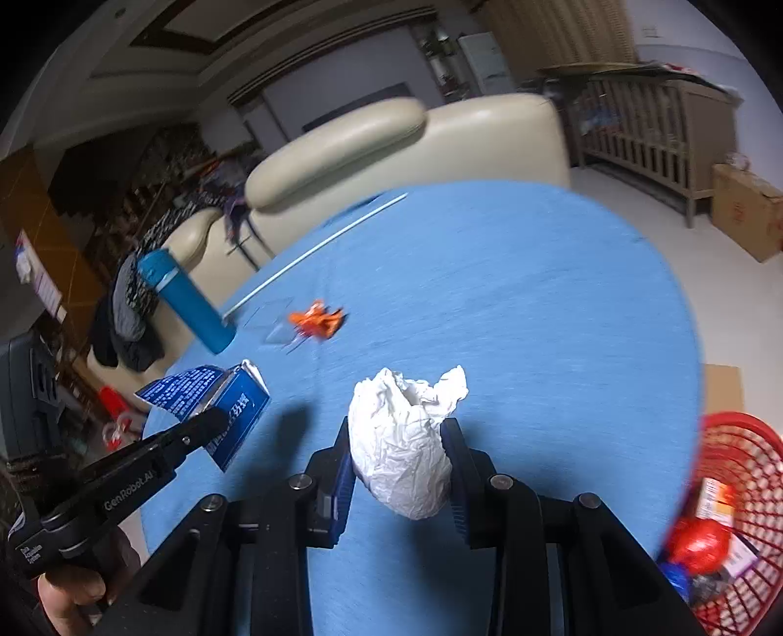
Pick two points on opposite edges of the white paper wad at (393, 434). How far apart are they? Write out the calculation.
True size ≈ 3.2 cm
Edges: (348, 425), (442, 444)
Size in pixels = √((442 - 348)² + (444 - 425)²) = 96 px
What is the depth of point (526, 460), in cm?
17.4
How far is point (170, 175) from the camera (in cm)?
256.2
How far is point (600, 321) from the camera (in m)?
0.22
